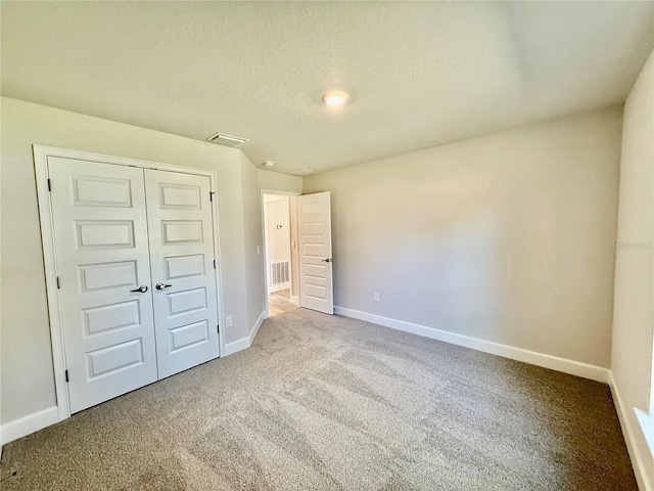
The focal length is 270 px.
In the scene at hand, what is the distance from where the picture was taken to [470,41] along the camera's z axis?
144 cm

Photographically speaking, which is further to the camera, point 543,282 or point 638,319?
point 543,282

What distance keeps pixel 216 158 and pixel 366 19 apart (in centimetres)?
226

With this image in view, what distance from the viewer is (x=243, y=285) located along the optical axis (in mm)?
3377

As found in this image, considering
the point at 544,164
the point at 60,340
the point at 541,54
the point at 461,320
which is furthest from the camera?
the point at 461,320

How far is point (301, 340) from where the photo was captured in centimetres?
354

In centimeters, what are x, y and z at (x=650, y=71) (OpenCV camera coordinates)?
(186, -100, 155)

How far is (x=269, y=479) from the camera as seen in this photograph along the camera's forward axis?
5.15 feet

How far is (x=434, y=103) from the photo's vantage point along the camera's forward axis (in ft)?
7.07

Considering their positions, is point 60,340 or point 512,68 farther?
point 60,340

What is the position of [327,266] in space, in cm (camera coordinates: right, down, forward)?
(1, 36, 456)

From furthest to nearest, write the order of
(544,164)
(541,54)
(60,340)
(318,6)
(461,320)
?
(461,320)
(544,164)
(60,340)
(541,54)
(318,6)

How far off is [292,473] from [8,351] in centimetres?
215

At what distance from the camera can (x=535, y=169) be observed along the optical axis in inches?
105

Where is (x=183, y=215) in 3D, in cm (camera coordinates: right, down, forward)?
(-148, -31, 278)

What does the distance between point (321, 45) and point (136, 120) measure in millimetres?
1833

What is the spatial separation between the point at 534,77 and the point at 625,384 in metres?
2.20

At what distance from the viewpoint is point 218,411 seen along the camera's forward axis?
2.17 m

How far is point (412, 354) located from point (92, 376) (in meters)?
3.07

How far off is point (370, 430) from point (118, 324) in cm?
231

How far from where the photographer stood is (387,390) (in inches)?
95.1

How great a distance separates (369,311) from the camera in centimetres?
423

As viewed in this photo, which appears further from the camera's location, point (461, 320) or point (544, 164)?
point (461, 320)
